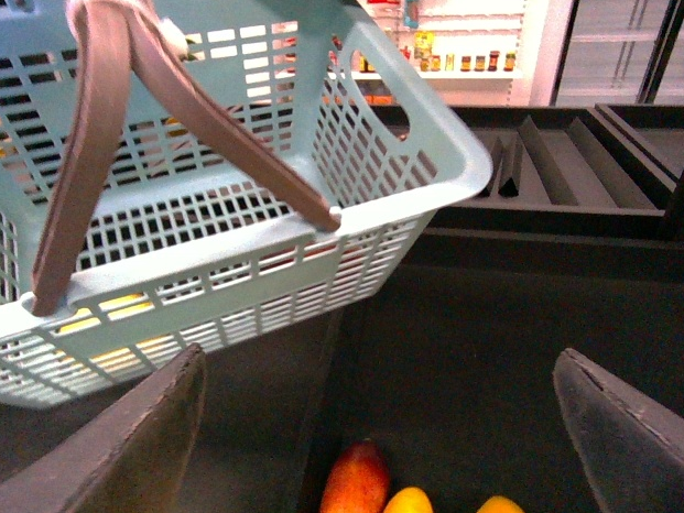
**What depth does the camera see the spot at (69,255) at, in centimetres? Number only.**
17.9

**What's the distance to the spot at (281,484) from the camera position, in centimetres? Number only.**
47.1

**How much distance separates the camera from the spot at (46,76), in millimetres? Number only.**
382

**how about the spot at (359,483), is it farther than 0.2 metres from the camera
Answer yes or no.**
yes

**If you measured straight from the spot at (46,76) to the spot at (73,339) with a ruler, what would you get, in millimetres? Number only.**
271

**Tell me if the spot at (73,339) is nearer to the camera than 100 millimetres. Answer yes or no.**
no

